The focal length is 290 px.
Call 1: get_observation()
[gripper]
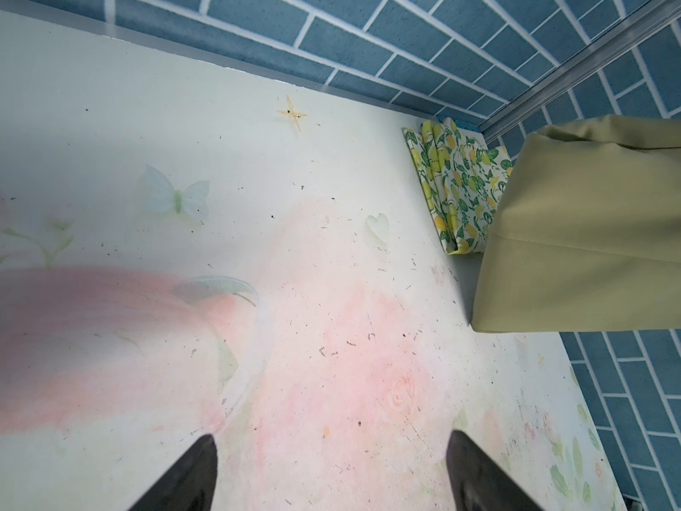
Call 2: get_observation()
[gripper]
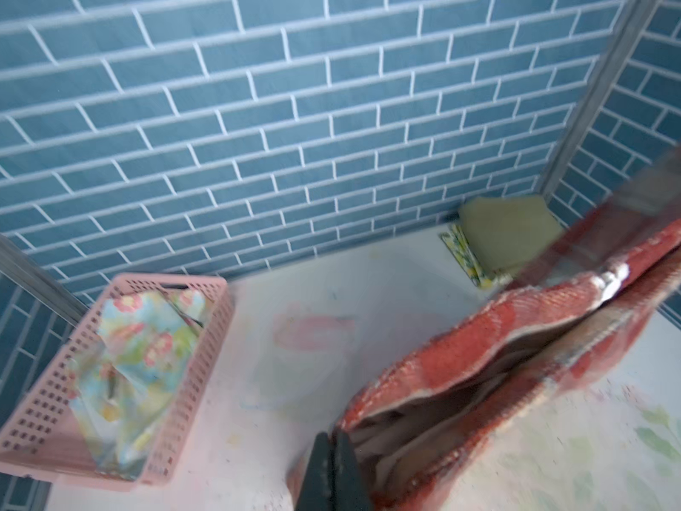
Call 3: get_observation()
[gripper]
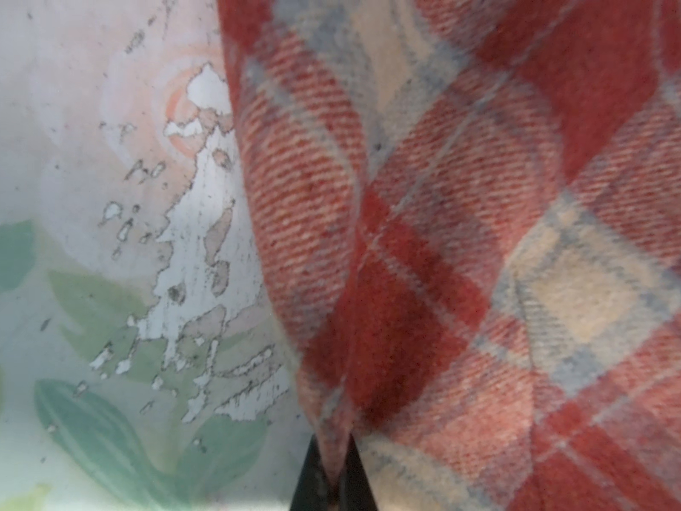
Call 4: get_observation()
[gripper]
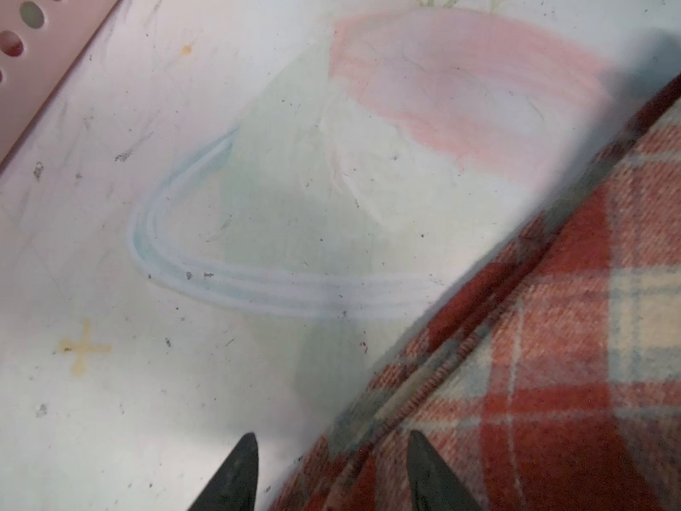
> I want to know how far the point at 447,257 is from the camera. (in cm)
13 cm
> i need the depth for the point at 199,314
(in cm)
13 cm
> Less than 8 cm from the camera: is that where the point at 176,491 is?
no
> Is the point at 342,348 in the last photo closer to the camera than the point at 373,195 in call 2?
yes
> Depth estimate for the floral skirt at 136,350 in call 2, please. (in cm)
49 cm
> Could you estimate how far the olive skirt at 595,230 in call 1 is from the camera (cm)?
27 cm
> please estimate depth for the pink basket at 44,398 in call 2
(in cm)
45 cm
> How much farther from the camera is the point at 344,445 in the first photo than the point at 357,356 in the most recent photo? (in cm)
9 cm
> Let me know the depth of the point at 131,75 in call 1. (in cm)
20 cm
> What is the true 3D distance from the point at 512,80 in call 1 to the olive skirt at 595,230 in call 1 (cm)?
38 cm
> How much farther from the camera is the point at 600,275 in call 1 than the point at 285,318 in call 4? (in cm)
17 cm
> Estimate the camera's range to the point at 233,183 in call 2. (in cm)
57 cm
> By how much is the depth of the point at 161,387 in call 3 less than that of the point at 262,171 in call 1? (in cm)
16 cm
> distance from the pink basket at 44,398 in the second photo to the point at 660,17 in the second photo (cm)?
120 cm
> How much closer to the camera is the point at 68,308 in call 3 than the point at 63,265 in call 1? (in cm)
6 cm
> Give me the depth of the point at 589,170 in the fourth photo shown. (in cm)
14 cm
